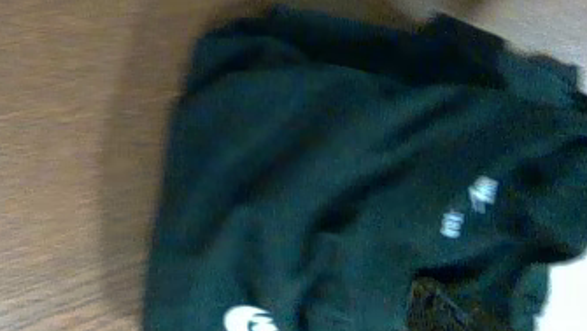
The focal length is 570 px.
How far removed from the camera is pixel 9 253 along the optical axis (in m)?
0.246

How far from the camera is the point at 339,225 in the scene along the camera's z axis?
22.5cm

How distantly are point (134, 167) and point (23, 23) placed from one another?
81mm

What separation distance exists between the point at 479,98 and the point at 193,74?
11.4 centimetres

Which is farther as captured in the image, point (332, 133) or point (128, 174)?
point (128, 174)

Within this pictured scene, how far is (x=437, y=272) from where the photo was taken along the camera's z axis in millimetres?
232

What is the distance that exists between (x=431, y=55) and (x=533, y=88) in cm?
4.0

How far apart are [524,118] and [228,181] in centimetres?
10.9

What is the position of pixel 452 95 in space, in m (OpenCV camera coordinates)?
(0.057, -0.026, 0.220)

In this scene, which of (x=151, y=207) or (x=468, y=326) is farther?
(x=151, y=207)

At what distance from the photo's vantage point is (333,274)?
229 millimetres

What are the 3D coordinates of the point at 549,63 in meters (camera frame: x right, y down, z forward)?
(0.123, -0.051, 0.301)

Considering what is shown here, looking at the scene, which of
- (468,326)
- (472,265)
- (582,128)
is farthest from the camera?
(472,265)

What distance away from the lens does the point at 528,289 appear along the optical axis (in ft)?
0.842

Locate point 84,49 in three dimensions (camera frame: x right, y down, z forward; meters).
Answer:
(-0.092, -0.051, 0.238)

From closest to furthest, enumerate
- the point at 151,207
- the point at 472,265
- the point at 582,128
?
the point at 582,128 → the point at 472,265 → the point at 151,207

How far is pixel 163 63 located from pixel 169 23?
0.72 inches

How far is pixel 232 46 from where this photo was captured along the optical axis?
9.31 inches

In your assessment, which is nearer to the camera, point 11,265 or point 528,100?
point 528,100

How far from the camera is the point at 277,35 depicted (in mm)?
241

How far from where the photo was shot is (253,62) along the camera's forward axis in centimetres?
23.2

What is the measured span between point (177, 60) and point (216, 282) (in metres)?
0.098

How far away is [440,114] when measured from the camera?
0.219 meters
